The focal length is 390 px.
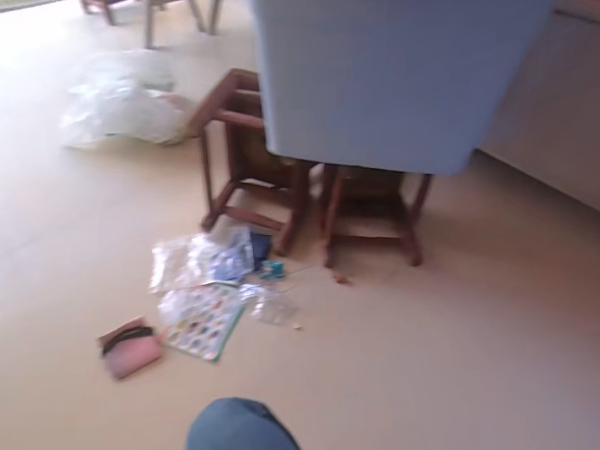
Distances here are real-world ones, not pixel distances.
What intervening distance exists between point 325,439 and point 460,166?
66.4cm

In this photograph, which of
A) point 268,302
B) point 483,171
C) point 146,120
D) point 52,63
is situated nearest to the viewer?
point 268,302

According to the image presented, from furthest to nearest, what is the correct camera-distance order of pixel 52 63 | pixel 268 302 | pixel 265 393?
pixel 52 63 → pixel 268 302 → pixel 265 393

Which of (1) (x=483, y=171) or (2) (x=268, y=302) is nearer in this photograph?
(2) (x=268, y=302)

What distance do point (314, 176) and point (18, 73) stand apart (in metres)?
1.74

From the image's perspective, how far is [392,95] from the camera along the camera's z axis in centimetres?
79.4

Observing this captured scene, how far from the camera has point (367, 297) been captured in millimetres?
1074

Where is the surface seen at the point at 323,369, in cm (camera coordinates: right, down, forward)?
(5.7, 35.5, 94.9)

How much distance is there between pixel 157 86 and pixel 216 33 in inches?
34.60

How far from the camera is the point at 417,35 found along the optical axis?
751 millimetres

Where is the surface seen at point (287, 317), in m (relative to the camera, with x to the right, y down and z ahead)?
(-0.031, 0.238, 0.991)

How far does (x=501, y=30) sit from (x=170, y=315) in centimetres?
94.2

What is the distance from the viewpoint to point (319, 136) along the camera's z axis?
0.85m

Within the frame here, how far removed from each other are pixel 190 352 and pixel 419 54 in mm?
829

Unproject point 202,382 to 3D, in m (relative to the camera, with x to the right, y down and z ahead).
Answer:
(-0.224, 0.362, 0.896)

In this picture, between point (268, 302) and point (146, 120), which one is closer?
point (268, 302)

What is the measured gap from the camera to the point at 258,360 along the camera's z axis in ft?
3.04

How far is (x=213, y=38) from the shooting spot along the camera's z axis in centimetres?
224.7

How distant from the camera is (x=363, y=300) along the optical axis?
1.07 m

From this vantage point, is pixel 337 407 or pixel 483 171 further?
pixel 483 171

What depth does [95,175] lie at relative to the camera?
1.38 metres

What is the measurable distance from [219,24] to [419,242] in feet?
5.92

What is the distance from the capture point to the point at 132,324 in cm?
94.8
